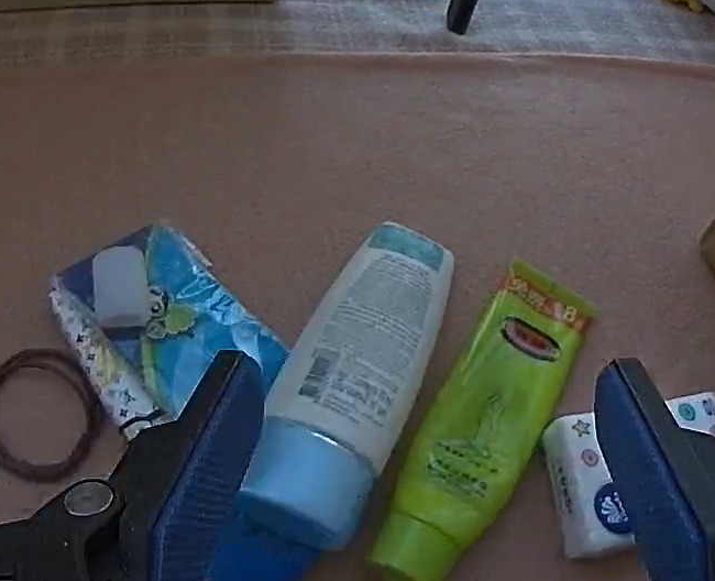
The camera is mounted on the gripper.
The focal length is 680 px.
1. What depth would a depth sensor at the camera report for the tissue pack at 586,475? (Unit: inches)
9.1 inches, roughly.
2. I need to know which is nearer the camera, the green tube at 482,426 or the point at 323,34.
Going with the green tube at 482,426.
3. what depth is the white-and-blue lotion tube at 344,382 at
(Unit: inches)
9.0 inches, roughly.
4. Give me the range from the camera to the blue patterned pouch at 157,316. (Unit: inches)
10.0 inches, roughly.
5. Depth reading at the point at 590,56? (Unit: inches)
The camera is 15.5 inches from the point at 590,56.
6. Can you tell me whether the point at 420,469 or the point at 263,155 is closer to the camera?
That would be the point at 420,469.
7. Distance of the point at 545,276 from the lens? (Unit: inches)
The camera is 11.9 inches from the point at 545,276.
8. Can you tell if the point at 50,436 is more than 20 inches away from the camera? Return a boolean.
False
